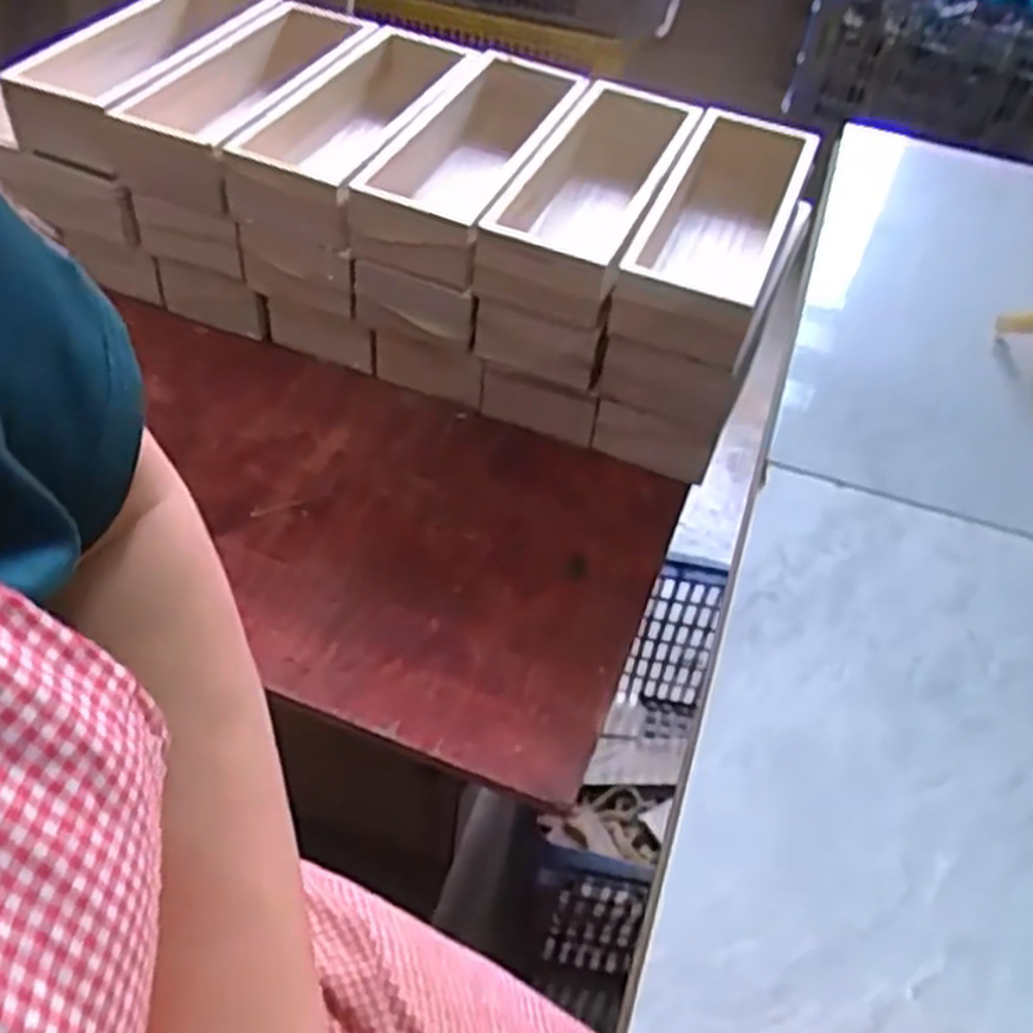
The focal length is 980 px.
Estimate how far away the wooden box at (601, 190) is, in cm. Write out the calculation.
Endpoints: (633, 89), (522, 307)
Real size ≈ 20.7 cm
Size in pixels = sqrt((633 - 522)^2 + (307 - 89)^2) = 245 px
Distance from the camera = focal length * real size / size in pixels = 980 * 20.7 / 245 = 82.8 cm
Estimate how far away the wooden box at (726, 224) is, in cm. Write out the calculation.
Endpoints: (751, 117), (665, 351)
Real size ≈ 20.6 cm
Size in pixels = sqrt((751 - 665)^2 + (351 - 117)^2) = 249 px
Distance from the camera = focal length * real size / size in pixels = 980 * 20.6 / 249 = 81.1 cm
